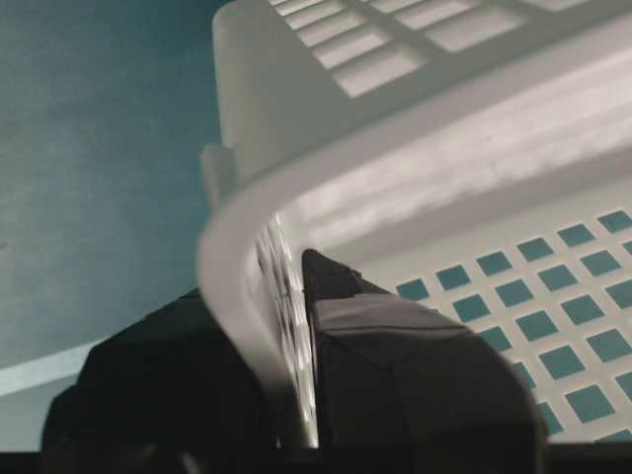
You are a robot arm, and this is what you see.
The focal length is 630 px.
Taking depth into account, the spot at <381, 250> and the spot at <99, 179> are 11.1 centimeters apart.
As far as I can tell, the spot at <20, 380> is 25.1 centimeters from the camera.
The depth at the spot at <381, 250> is 25.4 centimeters.
In camera coordinates, the spot at <15, 39> has a depth of 19.6 centimeters.
The spot at <162, 285> appears at a camera distance of 24.2 centimeters.
Relative to the camera, the spot at <69, 41> sits at a depth of 20.0 centimeters.
